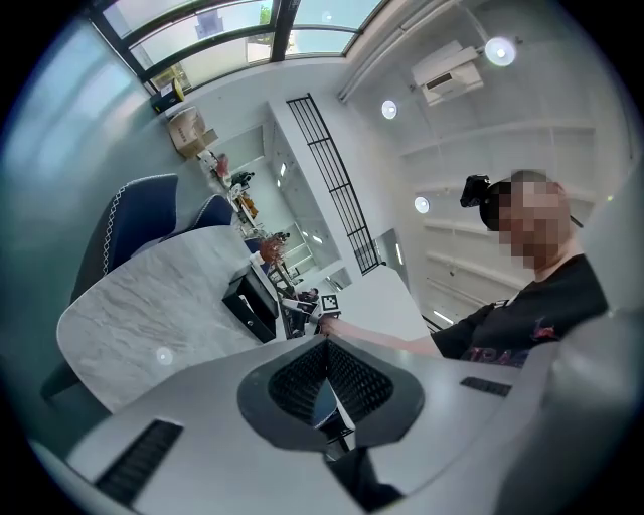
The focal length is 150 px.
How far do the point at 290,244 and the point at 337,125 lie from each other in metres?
4.54

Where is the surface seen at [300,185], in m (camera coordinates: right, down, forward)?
(-0.709, -2.192, 4.234)

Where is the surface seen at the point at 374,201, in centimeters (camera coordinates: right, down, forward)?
(158.0, -180.4, 446.8)

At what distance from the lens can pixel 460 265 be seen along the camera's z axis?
4.11 metres

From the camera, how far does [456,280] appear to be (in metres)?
4.49

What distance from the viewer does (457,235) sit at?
3.91 m

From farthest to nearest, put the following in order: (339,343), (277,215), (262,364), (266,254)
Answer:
(277,215) → (266,254) → (339,343) → (262,364)

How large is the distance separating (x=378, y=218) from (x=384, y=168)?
162.3 centimetres

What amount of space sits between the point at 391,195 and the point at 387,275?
2588mm

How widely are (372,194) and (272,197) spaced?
378.5 centimetres

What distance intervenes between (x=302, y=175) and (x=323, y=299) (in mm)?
4091

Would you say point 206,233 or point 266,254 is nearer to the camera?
point 206,233

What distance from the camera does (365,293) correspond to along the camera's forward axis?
13.701 feet

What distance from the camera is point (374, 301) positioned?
3.87m

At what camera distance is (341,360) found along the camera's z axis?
0.280 feet

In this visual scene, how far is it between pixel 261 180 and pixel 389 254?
225.46 inches

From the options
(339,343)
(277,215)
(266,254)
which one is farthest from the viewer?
(277,215)

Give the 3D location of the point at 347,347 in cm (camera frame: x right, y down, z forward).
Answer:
(1.5, 5.5, 8.7)

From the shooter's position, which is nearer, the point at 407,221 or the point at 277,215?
the point at 407,221

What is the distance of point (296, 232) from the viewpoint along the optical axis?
610.6 cm

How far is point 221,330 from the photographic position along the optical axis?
0.33 metres

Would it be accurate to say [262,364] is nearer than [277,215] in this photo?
Yes

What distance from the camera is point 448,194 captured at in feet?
11.64
